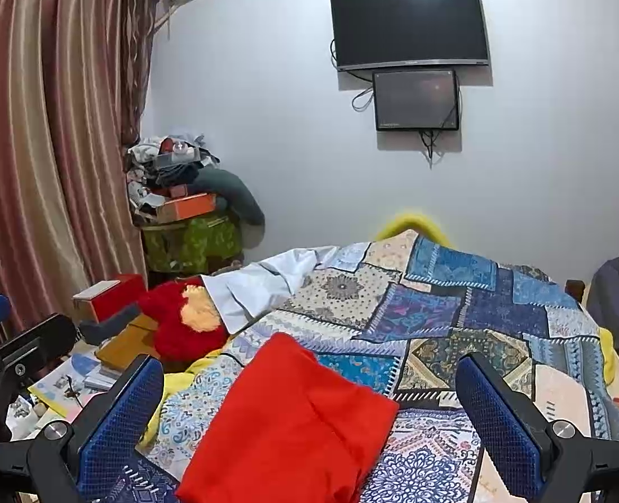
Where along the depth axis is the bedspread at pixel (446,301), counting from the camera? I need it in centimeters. Roughly 83.5 cm from the viewpoint.
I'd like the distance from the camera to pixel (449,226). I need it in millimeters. About 1654 mm from the camera.
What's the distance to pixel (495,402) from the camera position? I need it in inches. About 3.2 in from the camera.
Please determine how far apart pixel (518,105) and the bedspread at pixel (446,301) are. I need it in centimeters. Close to 114.6 cm.
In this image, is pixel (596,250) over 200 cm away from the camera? no
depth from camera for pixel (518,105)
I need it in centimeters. It's about 131.7 cm away.
